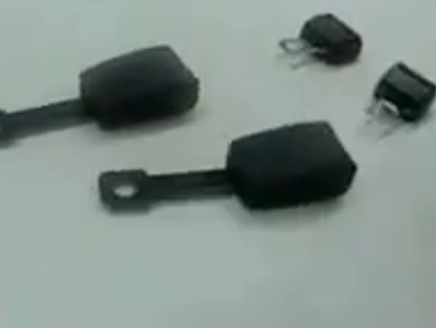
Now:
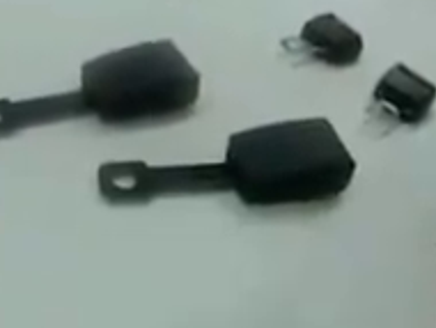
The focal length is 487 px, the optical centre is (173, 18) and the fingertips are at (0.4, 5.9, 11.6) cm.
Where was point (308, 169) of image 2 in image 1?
[309, 173]
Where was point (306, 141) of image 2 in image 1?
[306, 144]
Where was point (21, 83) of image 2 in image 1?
[18, 92]
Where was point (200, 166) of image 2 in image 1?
[201, 173]
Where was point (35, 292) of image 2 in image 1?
[33, 298]
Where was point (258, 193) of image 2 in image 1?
[259, 199]
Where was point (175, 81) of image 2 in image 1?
[173, 87]
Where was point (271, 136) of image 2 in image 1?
[272, 141]
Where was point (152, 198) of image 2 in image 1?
[153, 205]
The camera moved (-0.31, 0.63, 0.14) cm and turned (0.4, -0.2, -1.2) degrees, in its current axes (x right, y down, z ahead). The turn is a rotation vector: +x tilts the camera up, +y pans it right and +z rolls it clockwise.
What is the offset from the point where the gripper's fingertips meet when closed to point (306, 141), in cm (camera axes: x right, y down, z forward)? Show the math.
Same point in image 1: (306, 144)
Lens distortion: large, but it has little effect on this depth
Corrected for the turn = (306, 144) rotated by (-0.4, 0.2, 1.2) degrees = (305, 151)
Disparity in y = 151 - 141 = 10 px
Pixels from centre = 151 - 18 = 133 px
Depth = (focal length · move down - pixels from centre · move ahead) / disparity = (487 · 0.63 - 133 · 0.14) / 10 = (306.81 - 18.62) / 10 = 288.19 / 10 = 28.8 cm
Right of the camera ≈ 8.3 cm
Down from the camera ≈ 7.6 cm
Offset = (right, down, depth) - fingertips = (8.3, 7.6, 28.8) - (0.4, 5.9, 11.6) = (7.9, 1.7, 17.2) cm
Between the fingers? no
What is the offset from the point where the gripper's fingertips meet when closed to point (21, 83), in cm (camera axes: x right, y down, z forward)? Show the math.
Same point in image 1: (18, 92)
Lens distortion: small
Corrected for the turn = (18, 92) rotated by (-0.4, 0.2, 1.2) degrees = (18, 92)
Disparity in y = 92 - 83 = 9 px, too small to triangulate
Depth ≈ 33.2 cm
Right of the camera ≈ -10.8 cm
Down from the camera ≈ 4.7 cm
Offset = (right, down, depth) - fingertips = (-10.8, 4.7, 33.2) - (0.4, 5.9, 11.6) = (-11.2, -1.2, 21.6) cm
Between the fingers? no
